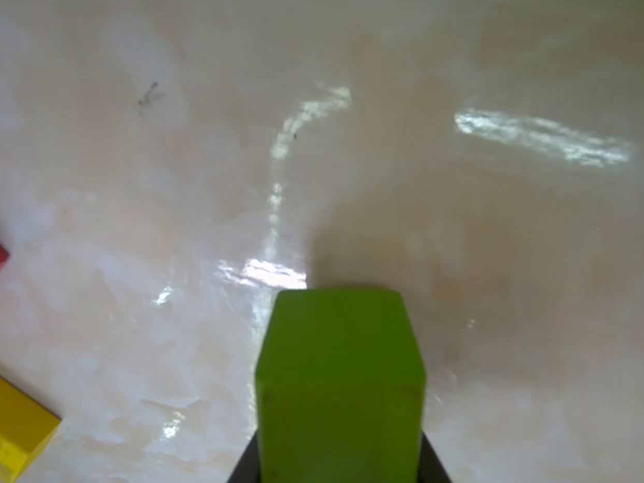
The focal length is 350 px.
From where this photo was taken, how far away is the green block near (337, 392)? about 2.5in
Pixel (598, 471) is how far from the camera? about 4.1in
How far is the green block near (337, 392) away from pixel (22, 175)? about 4.3in
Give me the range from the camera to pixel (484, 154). about 3.0in
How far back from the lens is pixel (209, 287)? about 4.3in
